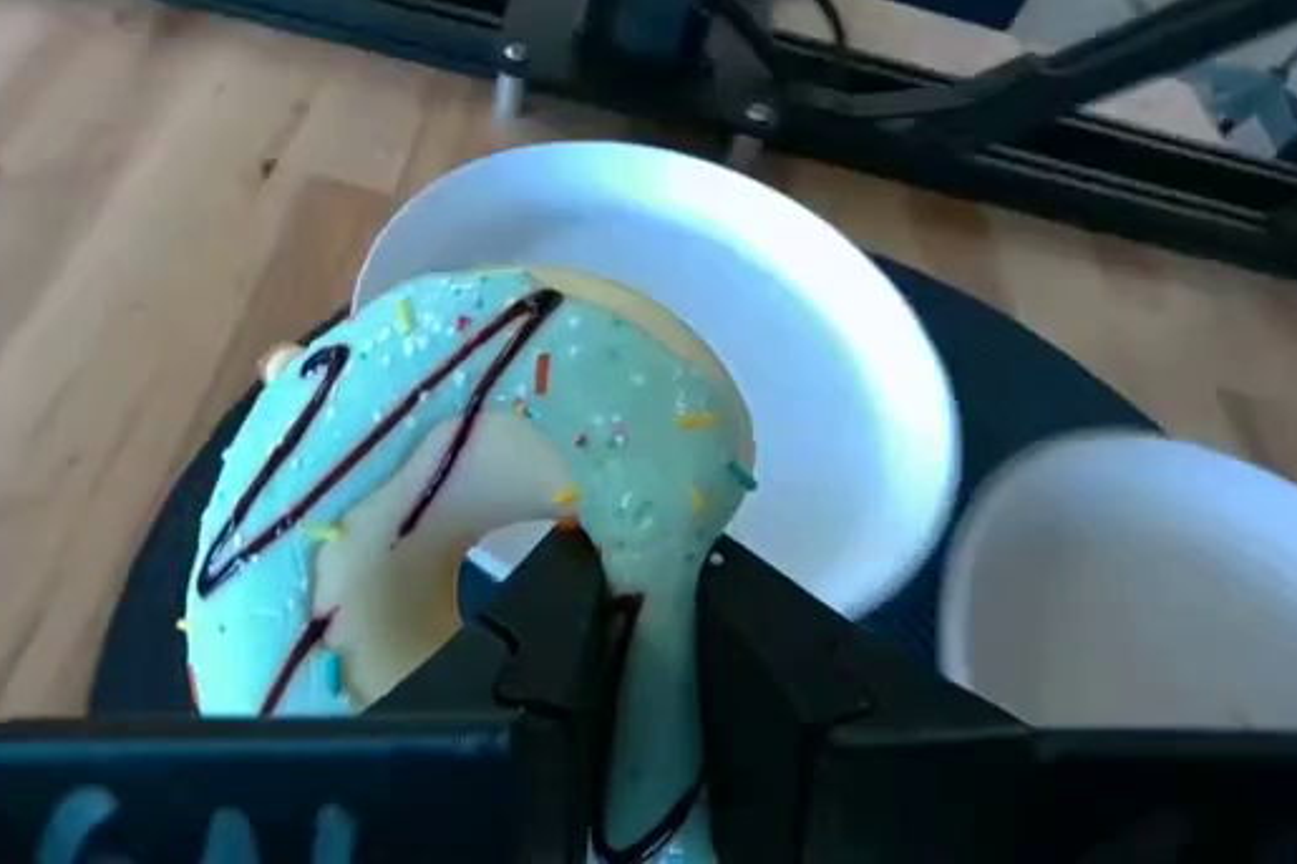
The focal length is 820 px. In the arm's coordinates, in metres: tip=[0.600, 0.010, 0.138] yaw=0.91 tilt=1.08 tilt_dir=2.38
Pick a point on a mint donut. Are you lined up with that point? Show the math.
Mint donut: at (472, 472)
Where the gripper would land if lowered vertically: (652, 561)
Error right in the picture ≈ -0.026 m
Error up in the picture ≈ 0.000 m
Picture right, in the arm's axes = (cos(yaw), sin(yaw)) = (cos(0.91), sin(0.91)) = (0.614, 0.790)
Picture up, in the arm's axes = (-sin(yaw), cos(yaw)) = (-0.790, 0.614)
Move = error right × picture right + error up × picture up = -0.026 × (0.614, 0.790) + 0.000 × (-0.790, 0.614) = (-0.016, -0.021) m
Goal = tip + move = (0.600, 0.010) + (-0.016, -0.021) = (0.584, -0.011) m
Length of the move = √((-0.016)² + (-0.021)²) = 0.026 m
Lined up (within 0.02 m)? 0.026 ≥ 0.02, so no
